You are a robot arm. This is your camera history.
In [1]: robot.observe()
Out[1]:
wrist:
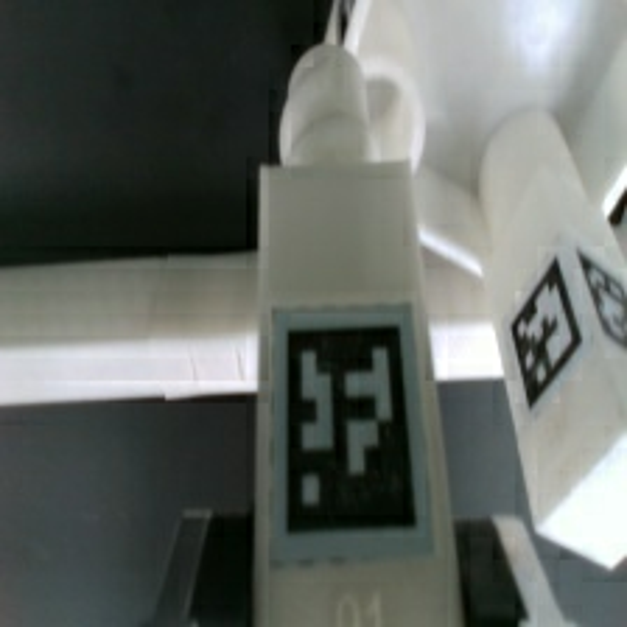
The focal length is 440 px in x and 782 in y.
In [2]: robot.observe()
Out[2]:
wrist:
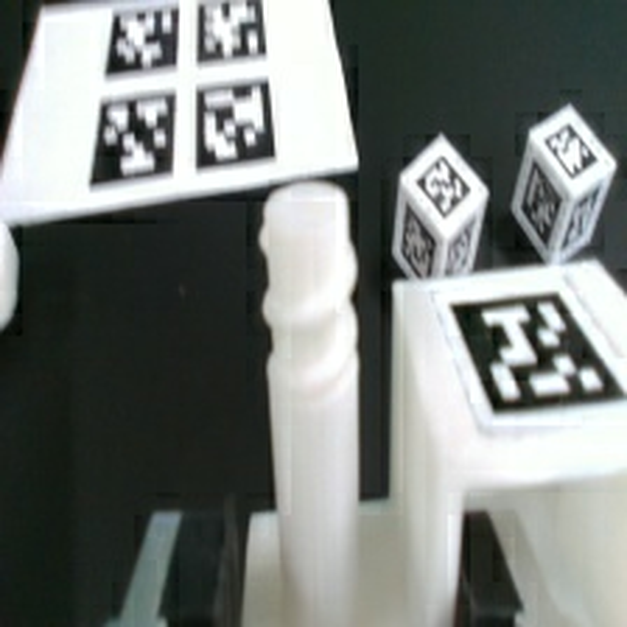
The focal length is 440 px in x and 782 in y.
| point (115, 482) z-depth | 18 centimeters |
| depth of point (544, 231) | 22 centimeters |
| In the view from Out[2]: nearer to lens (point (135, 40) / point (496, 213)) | Point (496, 213) |
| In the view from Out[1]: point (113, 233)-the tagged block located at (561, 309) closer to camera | The tagged block located at (561, 309) |
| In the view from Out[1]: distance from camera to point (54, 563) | 32 centimeters |
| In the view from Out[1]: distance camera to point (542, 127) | 16 centimeters |
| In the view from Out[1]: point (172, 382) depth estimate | 19 centimeters |
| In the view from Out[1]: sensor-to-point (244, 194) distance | 19 centimeters |
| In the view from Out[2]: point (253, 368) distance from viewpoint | 21 centimeters |
